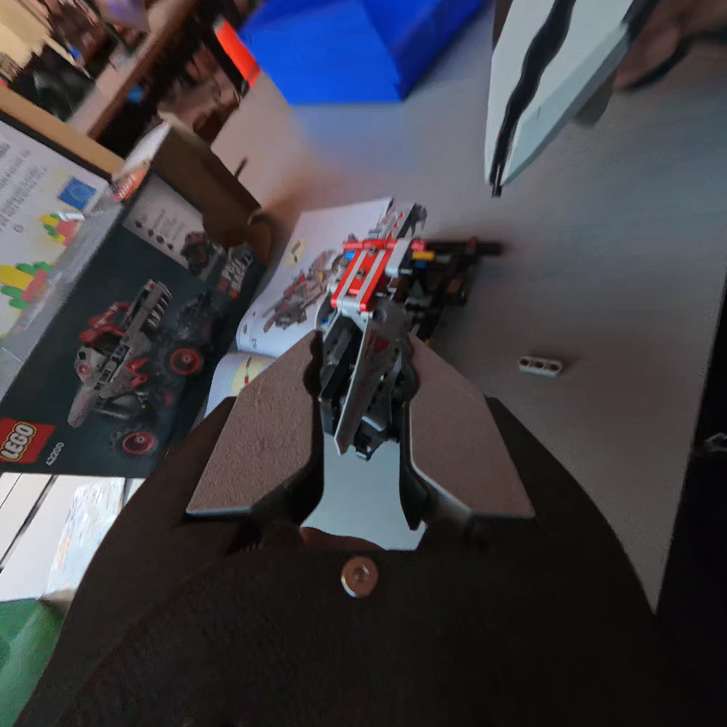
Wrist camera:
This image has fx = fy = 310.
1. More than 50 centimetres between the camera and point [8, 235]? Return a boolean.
false
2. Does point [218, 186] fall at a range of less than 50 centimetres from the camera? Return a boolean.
true
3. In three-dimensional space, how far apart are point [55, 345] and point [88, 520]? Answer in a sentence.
distance from point [55, 345] to point [88, 520] is roughly 24.3 centimetres
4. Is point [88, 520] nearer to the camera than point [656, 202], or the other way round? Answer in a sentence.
In the depth comparison of point [656, 202] and point [88, 520], the closer one is point [656, 202].
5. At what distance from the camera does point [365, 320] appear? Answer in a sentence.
Point [365, 320] appears at a camera distance of 16.9 centimetres.
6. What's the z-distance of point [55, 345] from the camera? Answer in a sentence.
Along the camera's viewing axis, point [55, 345] is 22.8 centimetres out.
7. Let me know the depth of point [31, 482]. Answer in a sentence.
The distance from the camera to point [31, 482] is 44.3 centimetres.
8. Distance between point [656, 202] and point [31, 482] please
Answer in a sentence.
As the crow flies, point [656, 202] to point [31, 482] is 76.8 centimetres.
